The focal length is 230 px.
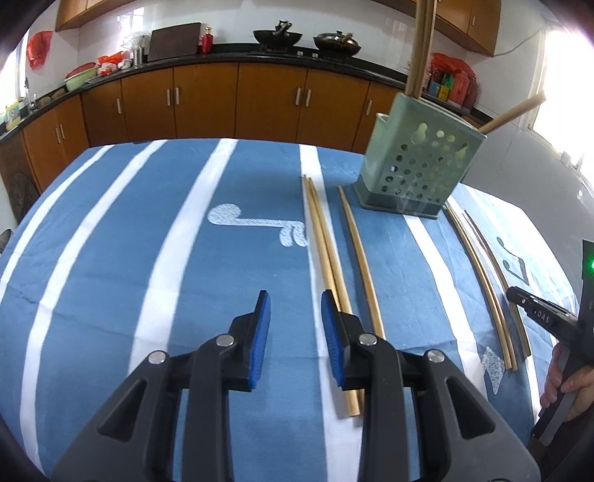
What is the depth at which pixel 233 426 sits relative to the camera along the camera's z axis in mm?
100

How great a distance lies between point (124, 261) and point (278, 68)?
1.266 meters

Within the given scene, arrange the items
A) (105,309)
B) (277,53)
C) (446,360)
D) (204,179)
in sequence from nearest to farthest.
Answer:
(446,360) → (105,309) → (204,179) → (277,53)

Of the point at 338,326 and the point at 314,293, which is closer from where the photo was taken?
the point at 338,326

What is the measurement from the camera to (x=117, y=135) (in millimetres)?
1055

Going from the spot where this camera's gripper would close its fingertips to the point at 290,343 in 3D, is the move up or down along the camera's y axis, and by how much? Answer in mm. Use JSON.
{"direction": "down", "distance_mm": 35}

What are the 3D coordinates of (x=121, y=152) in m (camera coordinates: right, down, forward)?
(-0.306, -0.156, 0.288)

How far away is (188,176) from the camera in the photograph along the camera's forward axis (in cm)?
26.1

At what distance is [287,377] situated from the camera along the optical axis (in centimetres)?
12.9

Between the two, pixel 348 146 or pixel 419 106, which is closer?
pixel 419 106

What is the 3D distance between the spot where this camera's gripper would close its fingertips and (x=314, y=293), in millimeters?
49

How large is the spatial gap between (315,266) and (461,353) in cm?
16.4

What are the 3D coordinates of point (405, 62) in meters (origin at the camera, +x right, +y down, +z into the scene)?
(0.945, -1.553, 1.332)

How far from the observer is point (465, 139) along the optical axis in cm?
18.7

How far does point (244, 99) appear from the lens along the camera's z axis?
1089mm

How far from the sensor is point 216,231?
206 mm

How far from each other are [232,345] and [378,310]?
0.423 ft

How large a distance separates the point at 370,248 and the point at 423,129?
0.139m

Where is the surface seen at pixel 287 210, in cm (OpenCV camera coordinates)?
(-1.0, -3.3, 24.2)

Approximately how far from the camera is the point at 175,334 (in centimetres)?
13.4

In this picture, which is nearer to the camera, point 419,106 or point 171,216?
point 419,106

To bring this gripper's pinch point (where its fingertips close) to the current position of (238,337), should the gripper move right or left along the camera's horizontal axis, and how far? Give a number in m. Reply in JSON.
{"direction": "left", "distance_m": 0.022}

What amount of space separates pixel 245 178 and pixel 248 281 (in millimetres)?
150

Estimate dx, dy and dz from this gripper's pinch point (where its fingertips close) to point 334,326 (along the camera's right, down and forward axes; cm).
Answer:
(1.6, 0.0, -4.3)

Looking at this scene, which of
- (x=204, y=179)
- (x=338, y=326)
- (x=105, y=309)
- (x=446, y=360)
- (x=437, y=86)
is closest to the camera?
(x=446, y=360)

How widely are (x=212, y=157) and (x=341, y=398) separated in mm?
322
